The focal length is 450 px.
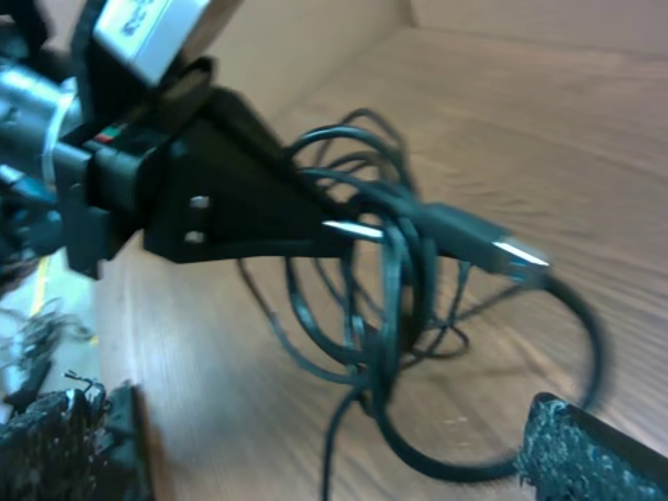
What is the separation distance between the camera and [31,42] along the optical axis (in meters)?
0.181

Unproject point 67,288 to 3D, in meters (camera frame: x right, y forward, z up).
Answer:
(-1.669, 2.752, -0.239)

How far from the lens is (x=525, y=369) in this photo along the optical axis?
370 millimetres

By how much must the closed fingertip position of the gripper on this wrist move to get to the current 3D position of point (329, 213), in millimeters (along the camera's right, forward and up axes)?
(1, 97, 50)

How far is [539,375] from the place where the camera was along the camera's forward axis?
362 mm

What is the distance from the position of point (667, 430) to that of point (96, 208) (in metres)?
0.363

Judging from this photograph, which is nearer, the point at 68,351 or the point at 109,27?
the point at 109,27

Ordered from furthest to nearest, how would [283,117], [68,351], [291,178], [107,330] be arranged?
[68,351], [283,117], [107,330], [291,178]

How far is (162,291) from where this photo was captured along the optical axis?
69.4 cm

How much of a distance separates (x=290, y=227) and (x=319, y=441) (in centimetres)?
28.3

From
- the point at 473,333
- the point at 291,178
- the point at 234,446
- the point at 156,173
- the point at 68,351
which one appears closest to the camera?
the point at 156,173

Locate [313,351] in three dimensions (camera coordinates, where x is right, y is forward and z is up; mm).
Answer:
(-22, 481, -107)

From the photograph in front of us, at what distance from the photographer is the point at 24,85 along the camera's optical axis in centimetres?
16.8

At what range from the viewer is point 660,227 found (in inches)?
15.67

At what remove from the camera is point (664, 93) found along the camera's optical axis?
49.7 cm

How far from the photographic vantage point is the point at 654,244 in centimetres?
39.1

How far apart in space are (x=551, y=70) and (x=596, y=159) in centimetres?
20.2

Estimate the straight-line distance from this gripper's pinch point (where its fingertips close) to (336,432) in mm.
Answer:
338

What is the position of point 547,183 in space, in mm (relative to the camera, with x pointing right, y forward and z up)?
(228, 488, 72)

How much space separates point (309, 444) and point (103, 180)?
0.333 meters

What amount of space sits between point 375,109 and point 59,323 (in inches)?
98.29

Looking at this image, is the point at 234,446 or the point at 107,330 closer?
the point at 234,446

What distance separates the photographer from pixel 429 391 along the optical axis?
1.289 ft

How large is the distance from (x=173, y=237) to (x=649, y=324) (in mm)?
354

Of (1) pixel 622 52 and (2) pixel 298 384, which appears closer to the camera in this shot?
(2) pixel 298 384

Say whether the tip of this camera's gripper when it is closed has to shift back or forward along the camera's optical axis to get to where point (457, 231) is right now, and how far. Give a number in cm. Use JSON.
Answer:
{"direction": "forward", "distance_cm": 5.9}

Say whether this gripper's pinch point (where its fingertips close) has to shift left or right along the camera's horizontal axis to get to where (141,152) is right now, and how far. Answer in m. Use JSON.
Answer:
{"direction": "left", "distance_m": 0.062}
